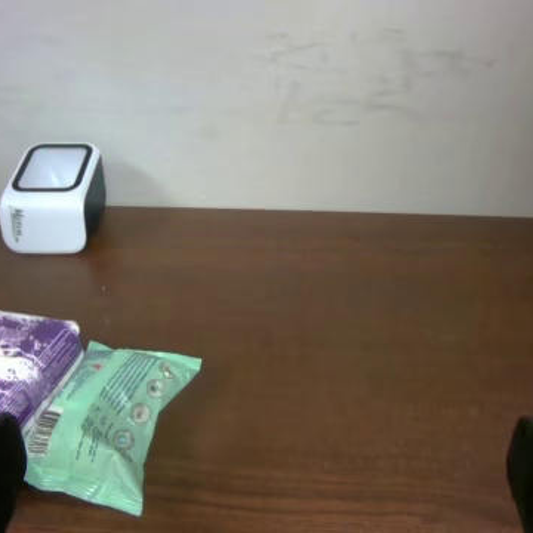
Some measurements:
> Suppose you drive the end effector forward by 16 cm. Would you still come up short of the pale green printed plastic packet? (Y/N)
N
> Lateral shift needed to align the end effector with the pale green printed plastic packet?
left by 9.2 cm
